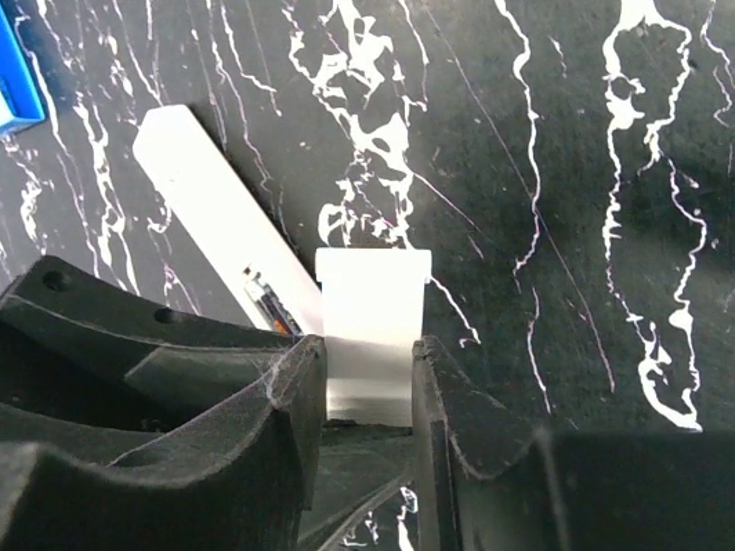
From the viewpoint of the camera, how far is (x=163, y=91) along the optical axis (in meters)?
0.311

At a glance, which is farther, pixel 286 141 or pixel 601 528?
pixel 286 141

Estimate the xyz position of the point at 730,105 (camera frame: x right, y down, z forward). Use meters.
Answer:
(0.100, -0.047, 0.159)

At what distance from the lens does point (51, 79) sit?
1.225 feet

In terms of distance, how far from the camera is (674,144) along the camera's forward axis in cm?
17.1

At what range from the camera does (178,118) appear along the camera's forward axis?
0.295 meters

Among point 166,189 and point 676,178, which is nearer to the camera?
point 676,178

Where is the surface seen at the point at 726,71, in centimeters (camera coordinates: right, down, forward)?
(9.7, -5.5, 15.6)

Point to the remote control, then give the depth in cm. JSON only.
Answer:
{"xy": [218, 205], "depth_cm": 28.6}

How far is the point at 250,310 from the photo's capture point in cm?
29.9

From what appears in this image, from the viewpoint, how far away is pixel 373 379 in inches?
6.07

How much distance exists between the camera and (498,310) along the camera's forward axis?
0.761 feet

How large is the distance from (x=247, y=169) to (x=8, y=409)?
0.172m

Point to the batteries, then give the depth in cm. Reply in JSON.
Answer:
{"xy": [267, 304], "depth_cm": 29.0}

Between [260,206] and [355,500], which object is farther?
[260,206]

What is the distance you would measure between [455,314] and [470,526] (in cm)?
20.0

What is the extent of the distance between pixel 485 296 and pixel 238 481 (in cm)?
17.9

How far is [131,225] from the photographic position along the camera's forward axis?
0.381 meters

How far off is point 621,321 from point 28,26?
37.4cm
